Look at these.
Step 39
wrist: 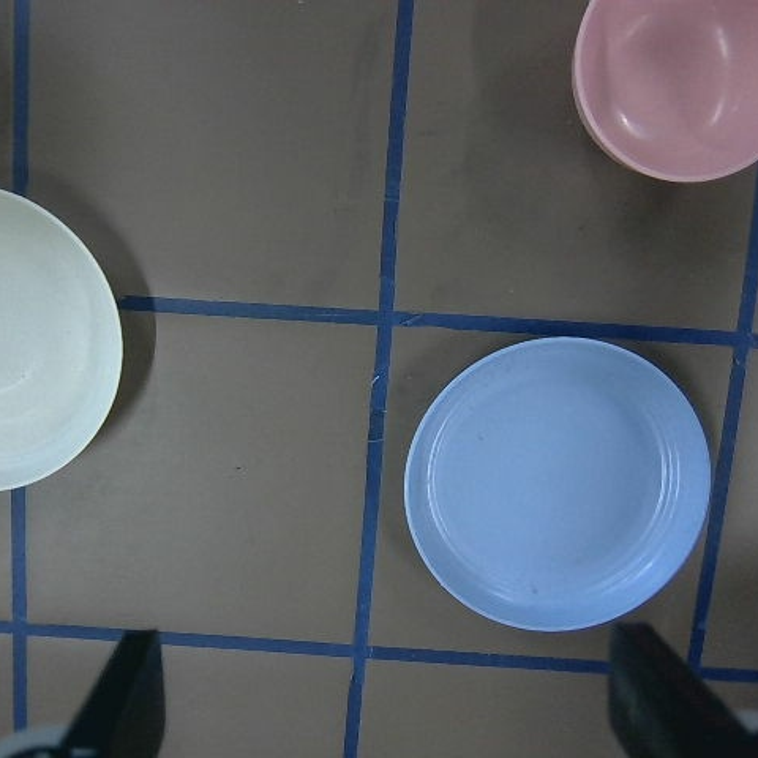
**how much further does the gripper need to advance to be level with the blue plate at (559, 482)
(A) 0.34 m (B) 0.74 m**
(A) 0.34 m

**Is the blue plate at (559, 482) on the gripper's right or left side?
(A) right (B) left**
(A) right

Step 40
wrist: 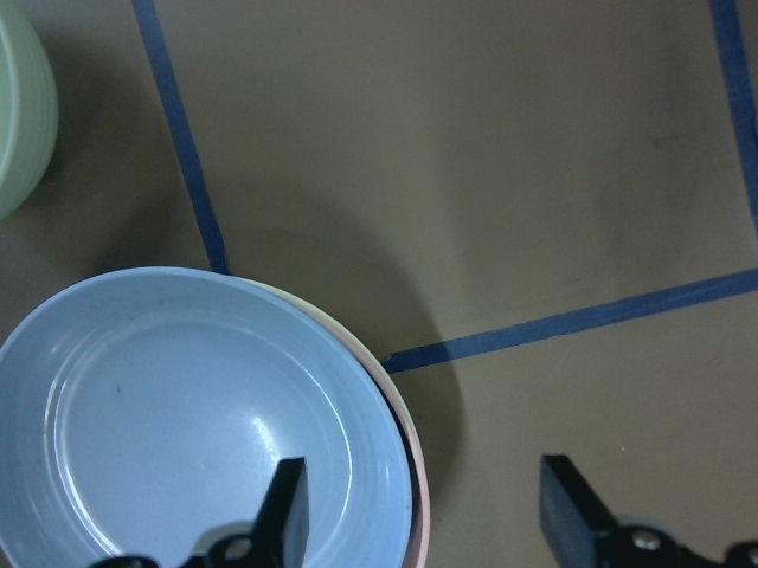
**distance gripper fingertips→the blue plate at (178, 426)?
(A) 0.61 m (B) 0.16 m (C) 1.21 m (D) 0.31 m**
(B) 0.16 m

